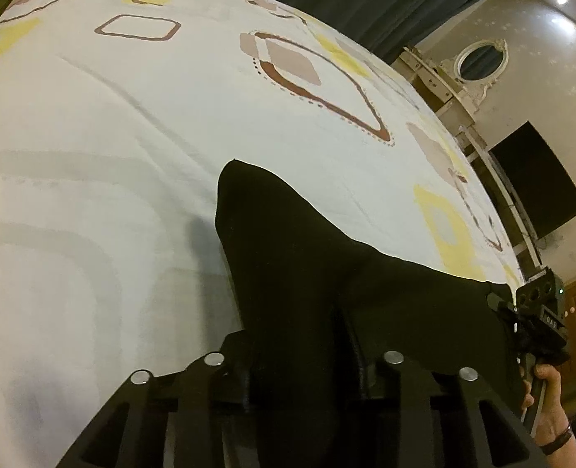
1. How far are the surface at 147,177 and the surface at 160,331 from each other? Use millimetres. A rough figure will do.
81mm
2. How far does the surface at 271,281 sit from the surface at 222,229? Use millimetres. A rough figure will do.
36mm
3. What distance is the surface at 222,229 from the camera at? Use millimetres. A rough figure will do.
117mm
4. I'd like to know which is nearer the camera: the surface at 271,281 or the surface at 410,143.
The surface at 271,281
